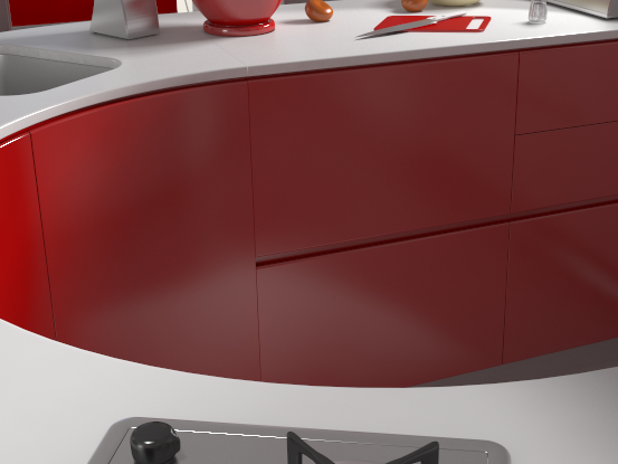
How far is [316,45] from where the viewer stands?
6.67 ft

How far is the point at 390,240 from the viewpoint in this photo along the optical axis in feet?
7.03

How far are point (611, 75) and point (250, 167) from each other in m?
0.85

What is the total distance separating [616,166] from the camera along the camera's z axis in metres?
2.27

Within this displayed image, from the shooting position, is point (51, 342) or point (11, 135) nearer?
point (51, 342)

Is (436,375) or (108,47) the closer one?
(108,47)

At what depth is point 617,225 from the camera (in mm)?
2340

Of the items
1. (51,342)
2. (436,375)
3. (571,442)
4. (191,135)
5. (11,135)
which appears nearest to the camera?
(571,442)

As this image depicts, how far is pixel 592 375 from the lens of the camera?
821mm

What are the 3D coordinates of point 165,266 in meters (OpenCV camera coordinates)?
(-0.27, 0.07, 1.92)

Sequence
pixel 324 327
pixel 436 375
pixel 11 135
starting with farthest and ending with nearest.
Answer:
pixel 436 375
pixel 324 327
pixel 11 135

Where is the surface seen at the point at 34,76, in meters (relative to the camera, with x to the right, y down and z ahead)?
(-0.57, -0.32, 2.07)

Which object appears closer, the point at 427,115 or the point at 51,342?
the point at 51,342

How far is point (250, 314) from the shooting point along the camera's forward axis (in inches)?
81.3

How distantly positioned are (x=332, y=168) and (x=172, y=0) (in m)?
4.98

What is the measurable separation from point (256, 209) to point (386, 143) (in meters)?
0.30

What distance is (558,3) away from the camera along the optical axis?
2397 mm

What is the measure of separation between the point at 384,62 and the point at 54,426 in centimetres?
134

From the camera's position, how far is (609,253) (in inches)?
93.0

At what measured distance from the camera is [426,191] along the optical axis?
211 cm

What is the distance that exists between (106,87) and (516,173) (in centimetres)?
94

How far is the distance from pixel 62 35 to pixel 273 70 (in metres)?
0.56

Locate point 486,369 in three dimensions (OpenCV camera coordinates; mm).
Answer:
(434, 335, 2419)
